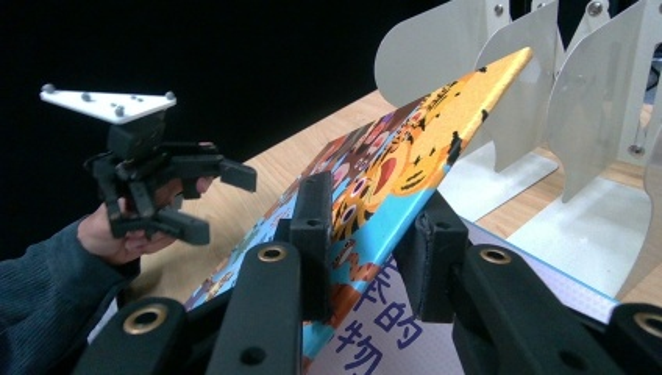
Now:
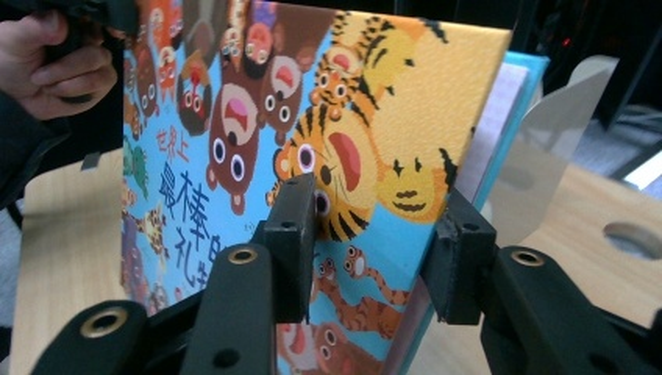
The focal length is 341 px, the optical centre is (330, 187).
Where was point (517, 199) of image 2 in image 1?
out of view
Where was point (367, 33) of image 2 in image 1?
moved
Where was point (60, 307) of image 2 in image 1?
hidden
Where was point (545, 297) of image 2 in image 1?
on the gripper
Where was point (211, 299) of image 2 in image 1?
on the gripper
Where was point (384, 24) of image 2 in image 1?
moved
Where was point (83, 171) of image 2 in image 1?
hidden
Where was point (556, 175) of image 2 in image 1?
out of view
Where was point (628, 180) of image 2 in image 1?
out of view
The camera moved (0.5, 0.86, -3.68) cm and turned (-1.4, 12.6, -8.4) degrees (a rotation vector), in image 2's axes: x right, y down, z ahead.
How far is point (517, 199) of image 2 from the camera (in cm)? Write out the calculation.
Match in image 1: out of view, so can't triangulate
Depth ≈ 26.4 cm
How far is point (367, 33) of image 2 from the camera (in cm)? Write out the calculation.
Match in image 1: it moved, so can't triangulate
Depth ≈ 7.7 cm
